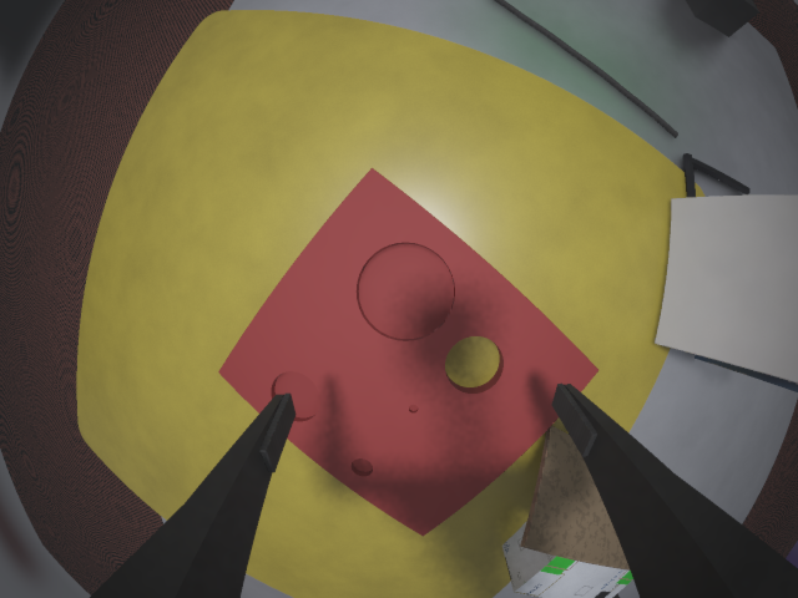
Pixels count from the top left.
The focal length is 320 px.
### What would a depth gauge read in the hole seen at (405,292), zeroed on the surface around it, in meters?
0.006

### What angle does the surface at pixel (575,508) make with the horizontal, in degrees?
48

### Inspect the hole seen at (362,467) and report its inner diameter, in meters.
0.013

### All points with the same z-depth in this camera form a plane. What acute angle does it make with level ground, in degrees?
6

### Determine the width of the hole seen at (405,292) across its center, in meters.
0.049

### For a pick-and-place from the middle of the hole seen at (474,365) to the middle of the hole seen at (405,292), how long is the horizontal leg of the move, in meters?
0.051

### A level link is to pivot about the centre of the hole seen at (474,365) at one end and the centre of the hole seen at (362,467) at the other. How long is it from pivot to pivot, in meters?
0.086

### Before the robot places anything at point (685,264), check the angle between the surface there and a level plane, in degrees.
66

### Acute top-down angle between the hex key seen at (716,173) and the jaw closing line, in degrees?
7

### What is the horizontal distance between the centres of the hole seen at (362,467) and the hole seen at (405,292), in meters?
0.102

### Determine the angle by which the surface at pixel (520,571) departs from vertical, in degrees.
0

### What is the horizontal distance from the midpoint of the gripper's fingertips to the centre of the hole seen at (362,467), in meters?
0.071

